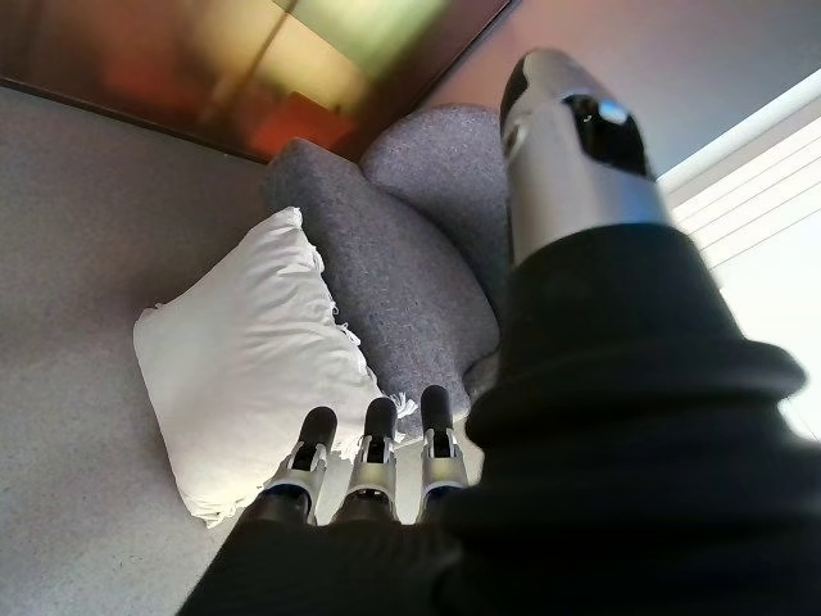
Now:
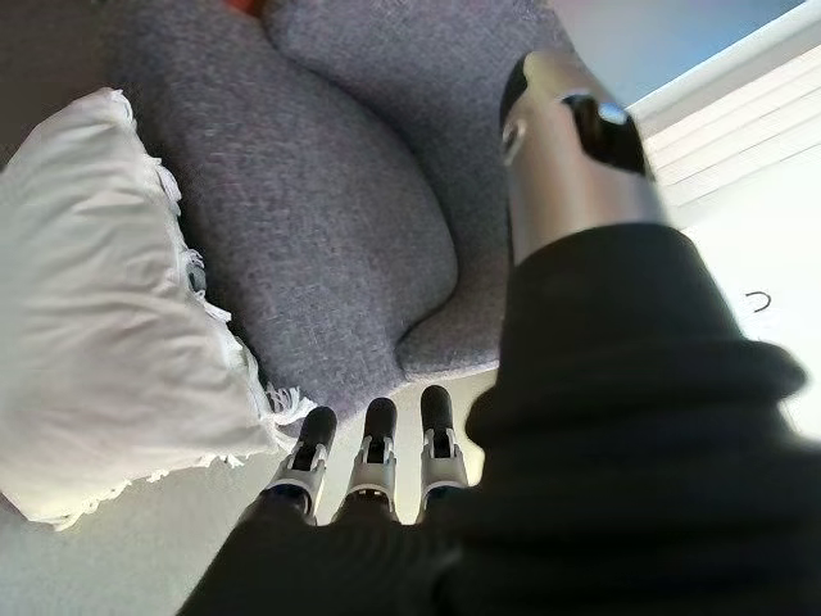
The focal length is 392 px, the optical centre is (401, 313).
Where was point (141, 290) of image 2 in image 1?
[314, 321]
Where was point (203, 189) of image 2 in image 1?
[338, 265]
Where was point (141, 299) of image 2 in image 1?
[314, 326]
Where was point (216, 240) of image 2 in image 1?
[345, 296]
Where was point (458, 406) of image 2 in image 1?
hidden
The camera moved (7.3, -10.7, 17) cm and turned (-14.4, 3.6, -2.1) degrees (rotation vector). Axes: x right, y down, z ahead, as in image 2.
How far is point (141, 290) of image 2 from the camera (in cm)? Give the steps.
In image 1: (314, 321)
Lens distortion: small
Corrected for the turn = (314, 321) rotated by (14.4, -3.6, 2.1) degrees = (286, 216)
Parallax in x = 286 − 141 = 145 px
Pixels from centre = 286 − 401 = -115 px
Depth = (focal length × move right − pixels from centre × move ahead) ÷ parallax = (392 × 7.3 − (-115) × 17) ÷ 145 = (2861.6 − (-1955)) ÷ 145 = 4816.6 ÷ 145 = 33.2 cm
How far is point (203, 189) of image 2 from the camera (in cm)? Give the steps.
In image 1: (338, 265)
Lens distortion: small
Corrected for the turn = (338, 265) rotated by (14.4, -3.6, 2.1) degrees = (311, 155)
Parallax in x = 311 − 203 = 108 px
Pixels from centre = 311 − 401 = -90 px
Depth = (focal length × move right − pixels from centre × move ahead) ÷ parallax = (392 × 7.3 − (-90) × 17) ÷ 108 = (2861.6 − (-1530)) ÷ 108 = 4391.6 ÷ 108 = 40.7 cm
